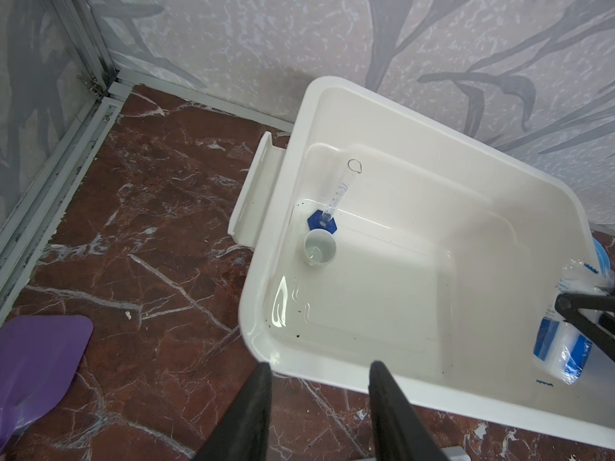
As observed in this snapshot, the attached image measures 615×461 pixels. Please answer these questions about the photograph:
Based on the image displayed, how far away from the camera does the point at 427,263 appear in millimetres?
398

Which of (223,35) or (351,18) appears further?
(223,35)

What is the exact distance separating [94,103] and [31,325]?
0.29 metres

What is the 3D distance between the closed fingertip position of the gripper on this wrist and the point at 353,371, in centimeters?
6.9

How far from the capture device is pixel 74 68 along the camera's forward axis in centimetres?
37.7

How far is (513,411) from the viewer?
0.556 ft

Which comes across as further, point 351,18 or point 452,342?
point 452,342

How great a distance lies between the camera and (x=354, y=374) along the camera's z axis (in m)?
0.15

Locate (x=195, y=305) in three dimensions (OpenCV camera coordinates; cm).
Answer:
(-12.7, 8.0, 30.3)

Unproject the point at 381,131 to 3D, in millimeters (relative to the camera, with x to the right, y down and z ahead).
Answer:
(78, -97, 267)

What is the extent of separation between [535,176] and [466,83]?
0.558 feet

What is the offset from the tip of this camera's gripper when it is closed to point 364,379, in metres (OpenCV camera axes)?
(0.030, 0.033, 0.059)

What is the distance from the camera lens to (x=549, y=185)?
272 mm

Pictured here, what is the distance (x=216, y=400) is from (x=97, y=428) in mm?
101

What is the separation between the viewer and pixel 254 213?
0.638 feet

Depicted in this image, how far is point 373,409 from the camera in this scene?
0.08 m

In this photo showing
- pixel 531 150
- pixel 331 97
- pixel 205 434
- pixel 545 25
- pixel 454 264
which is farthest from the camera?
pixel 531 150

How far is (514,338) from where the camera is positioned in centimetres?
29.0

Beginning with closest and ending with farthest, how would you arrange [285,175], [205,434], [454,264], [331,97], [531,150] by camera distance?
1. [285,175]
2. [331,97]
3. [205,434]
4. [454,264]
5. [531,150]

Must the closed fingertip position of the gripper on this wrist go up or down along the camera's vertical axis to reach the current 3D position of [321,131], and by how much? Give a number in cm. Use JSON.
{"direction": "up", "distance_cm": 14.9}

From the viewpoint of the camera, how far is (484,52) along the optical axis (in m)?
0.32

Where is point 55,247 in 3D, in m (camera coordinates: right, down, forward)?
(-0.268, 0.017, 0.291)

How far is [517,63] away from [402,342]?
0.38m

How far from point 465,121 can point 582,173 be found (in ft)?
0.94

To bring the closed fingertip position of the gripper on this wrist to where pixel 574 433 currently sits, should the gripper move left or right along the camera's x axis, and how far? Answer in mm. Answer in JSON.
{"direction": "right", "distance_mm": 187}

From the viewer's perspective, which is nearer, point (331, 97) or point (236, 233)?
point (236, 233)

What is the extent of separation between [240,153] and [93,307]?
243mm
